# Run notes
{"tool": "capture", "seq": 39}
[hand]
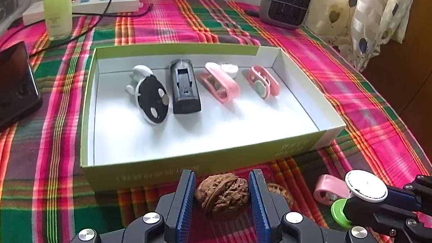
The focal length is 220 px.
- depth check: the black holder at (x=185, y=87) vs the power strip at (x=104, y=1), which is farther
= power strip
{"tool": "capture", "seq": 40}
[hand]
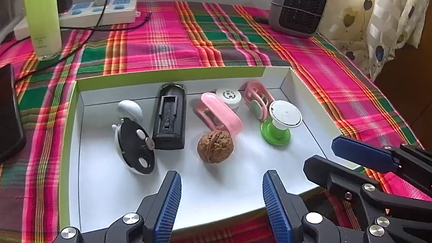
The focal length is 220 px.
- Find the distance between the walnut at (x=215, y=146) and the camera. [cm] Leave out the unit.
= 17.0
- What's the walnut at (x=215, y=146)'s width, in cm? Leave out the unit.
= 3.0
